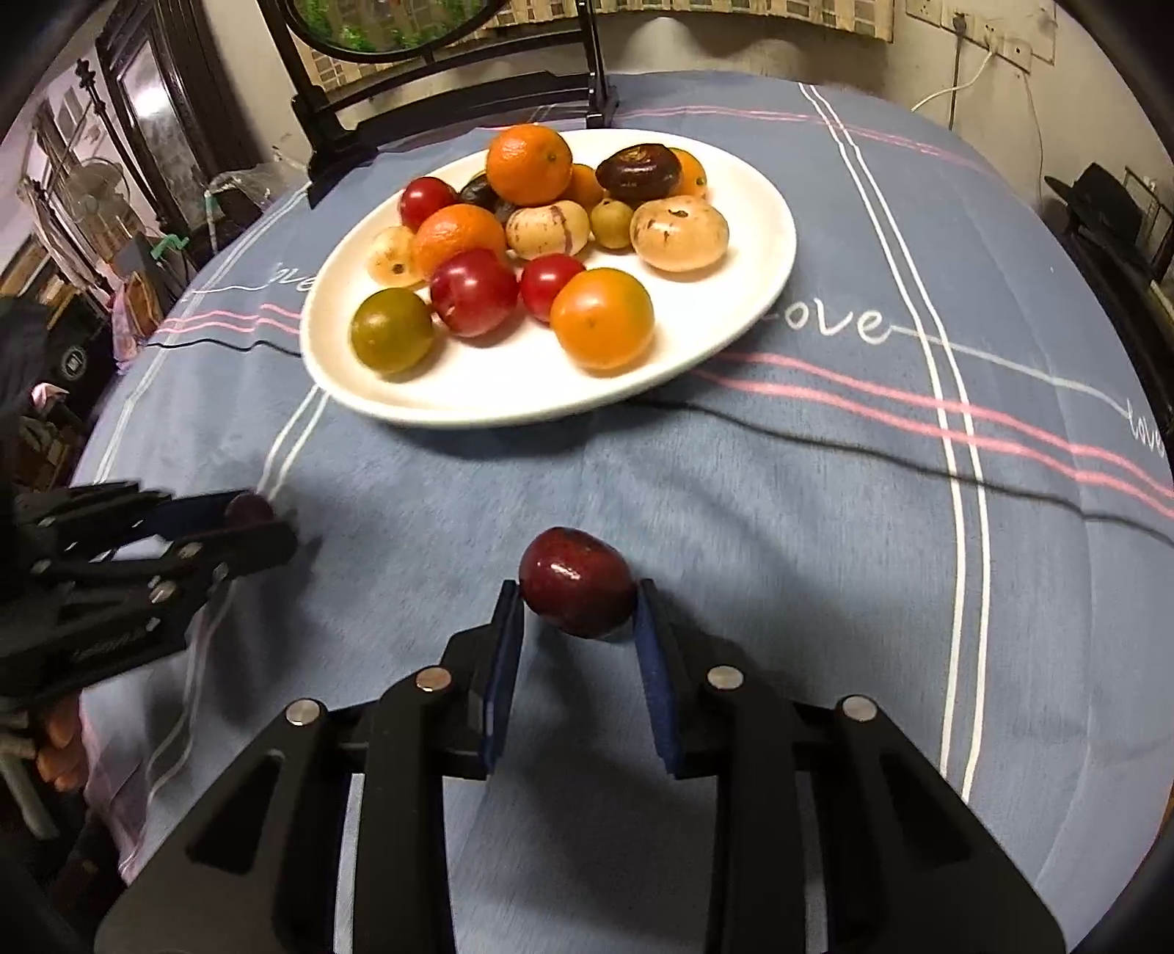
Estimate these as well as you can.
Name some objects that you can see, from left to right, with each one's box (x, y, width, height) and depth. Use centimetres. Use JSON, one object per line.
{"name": "white oval plate", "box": [300, 129, 497, 300], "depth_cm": 17.9}
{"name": "green tomato", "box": [349, 288, 87, 87], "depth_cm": 16.7}
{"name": "red cherry tomato", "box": [399, 177, 60, 55], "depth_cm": 19.0}
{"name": "orange fruit", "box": [412, 204, 95, 75], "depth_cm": 18.0}
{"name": "red cherry tomato", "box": [430, 248, 88, 90], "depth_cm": 16.8}
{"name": "dark brown fruit", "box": [459, 172, 58, 53], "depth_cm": 20.0}
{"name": "orange fruit", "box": [485, 124, 87, 82], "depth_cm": 17.2}
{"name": "red cherry tomato", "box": [519, 253, 67, 70], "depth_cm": 17.0}
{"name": "orange fruit", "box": [550, 268, 105, 103], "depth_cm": 15.0}
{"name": "orange fruit", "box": [560, 164, 45, 48], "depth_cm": 20.2}
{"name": "green tomato", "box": [590, 198, 44, 53], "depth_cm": 19.1}
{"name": "dark brown fruit", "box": [596, 144, 86, 63], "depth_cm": 17.4}
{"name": "orange fruit", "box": [671, 148, 36, 49], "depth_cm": 19.8}

